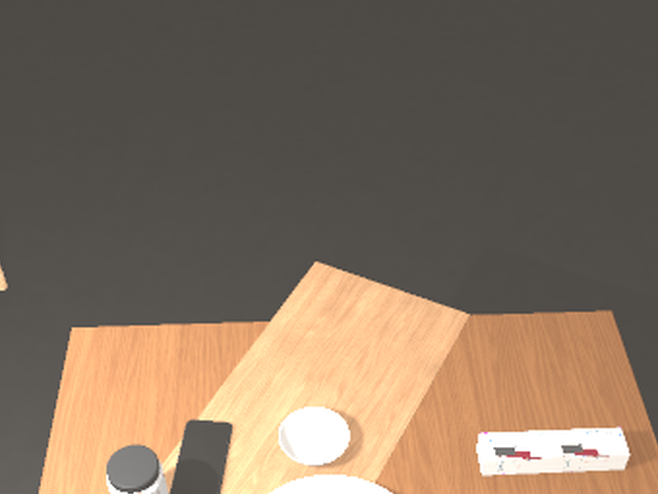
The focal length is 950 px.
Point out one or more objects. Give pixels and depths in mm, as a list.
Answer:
- bowl (314, 436): 1331 mm
- phone (202, 463): 1291 mm
- box (552, 452): 1274 mm

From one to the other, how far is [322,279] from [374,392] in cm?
25.2

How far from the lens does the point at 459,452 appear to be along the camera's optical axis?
1.32 m

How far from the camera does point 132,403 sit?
4.531ft

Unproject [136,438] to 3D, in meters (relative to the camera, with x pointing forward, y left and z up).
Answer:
(1.334, 0.277, -0.275)

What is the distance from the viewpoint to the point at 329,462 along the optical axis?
1.28 meters

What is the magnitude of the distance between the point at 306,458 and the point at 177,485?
0.18 meters

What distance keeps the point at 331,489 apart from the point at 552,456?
29.9 cm

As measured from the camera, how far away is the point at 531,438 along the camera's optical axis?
1.29 metres

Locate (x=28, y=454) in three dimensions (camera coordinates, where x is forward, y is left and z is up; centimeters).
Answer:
(213.2, 69.7, -47.9)

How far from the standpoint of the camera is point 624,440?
1.29 meters

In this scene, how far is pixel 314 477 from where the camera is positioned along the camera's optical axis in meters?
1.26

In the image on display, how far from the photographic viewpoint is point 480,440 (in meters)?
1.29

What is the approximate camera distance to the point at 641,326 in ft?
7.97

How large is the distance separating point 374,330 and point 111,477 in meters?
0.52
